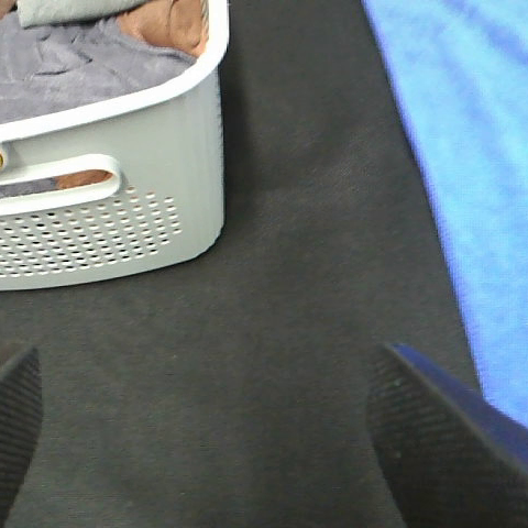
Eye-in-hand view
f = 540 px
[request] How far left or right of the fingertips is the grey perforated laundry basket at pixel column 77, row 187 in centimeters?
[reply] left by 7.2
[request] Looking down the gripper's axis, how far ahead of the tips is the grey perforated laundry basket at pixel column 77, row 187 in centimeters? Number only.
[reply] 20.3
